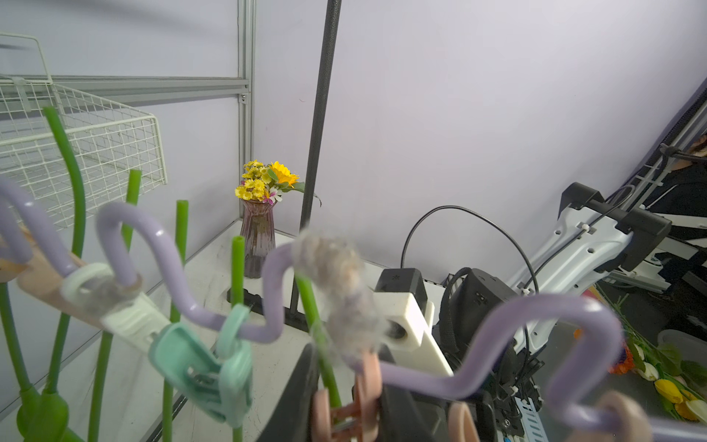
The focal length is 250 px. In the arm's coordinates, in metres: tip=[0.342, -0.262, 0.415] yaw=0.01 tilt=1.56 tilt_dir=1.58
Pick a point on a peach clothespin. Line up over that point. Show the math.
Peach clothespin: at (327, 424)
Where the gripper would land: (347, 358)
Gap right in the image ≈ -0.008 m
Gap up in the image ≈ -0.030 m
Image right, in the arm's axes = (cos(yaw), sin(yaw)) = (cos(0.01), sin(0.01)) = (1.000, 0.010)
Image up, in the arm's axes = (-sin(yaw), cos(yaw)) = (-0.010, 1.000)
Move = gap right × image right + gap up × image up = -0.008 × (1.000, 0.010) + (-0.030) × (-0.010, 1.000) = (-0.008, -0.030) m
New position = tip + move = (0.342, -0.262) + (-0.008, -0.030) = (0.334, -0.292) m
Length of the move = √((-0.008)² + (-0.030)²) = 0.031 m
Lined up before the move (within 0.02 m)? 0.031 ≥ 0.02, so no
